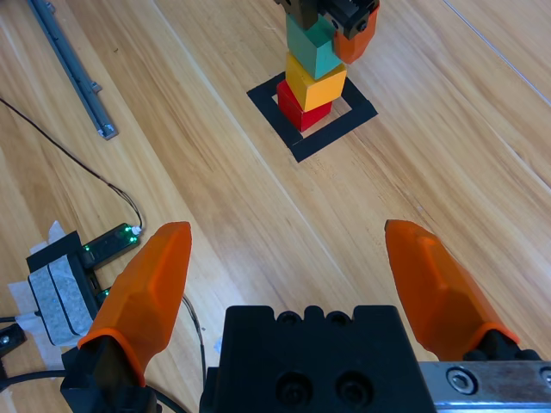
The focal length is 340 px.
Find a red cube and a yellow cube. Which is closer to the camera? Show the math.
Red cube: pixel (303, 120), depth ≈ 33.3 cm
Yellow cube: pixel (312, 94), depth ≈ 29.2 cm
Comparison: 29.2 < 33.3
Closer: yellow cube
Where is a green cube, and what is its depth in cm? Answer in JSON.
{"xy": [311, 45], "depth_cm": 23.9}
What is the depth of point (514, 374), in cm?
7.4
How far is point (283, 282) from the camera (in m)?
0.319
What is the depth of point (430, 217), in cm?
32.8
